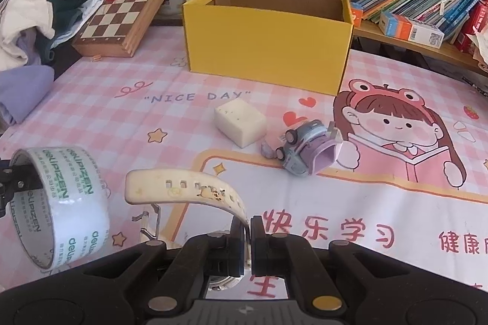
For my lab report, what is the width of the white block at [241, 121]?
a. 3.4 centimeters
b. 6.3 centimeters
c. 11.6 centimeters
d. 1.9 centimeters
b
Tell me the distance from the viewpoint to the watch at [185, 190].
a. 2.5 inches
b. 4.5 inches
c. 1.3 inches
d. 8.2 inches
b
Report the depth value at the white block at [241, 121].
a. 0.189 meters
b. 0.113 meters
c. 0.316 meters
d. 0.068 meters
c
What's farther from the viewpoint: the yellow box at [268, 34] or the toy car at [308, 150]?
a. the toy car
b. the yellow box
b
